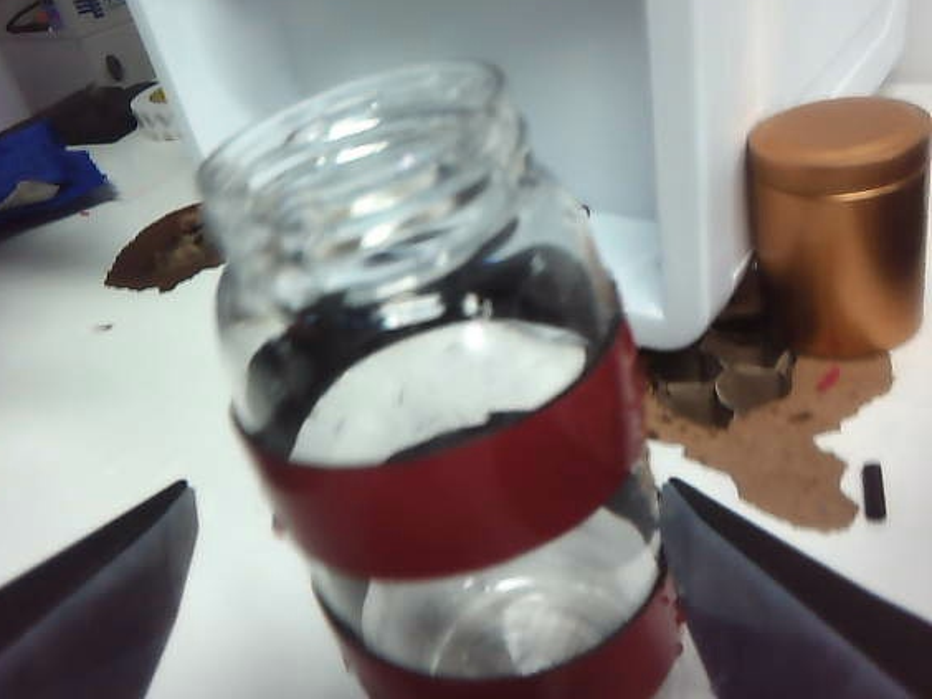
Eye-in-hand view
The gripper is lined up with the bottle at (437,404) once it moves 1.2 centimetres to the right and 2.3 centimetres up.
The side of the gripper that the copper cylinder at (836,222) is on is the right.
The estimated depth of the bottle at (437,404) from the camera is 9.2 centimetres.
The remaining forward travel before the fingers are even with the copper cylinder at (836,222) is 13.1 centimetres.
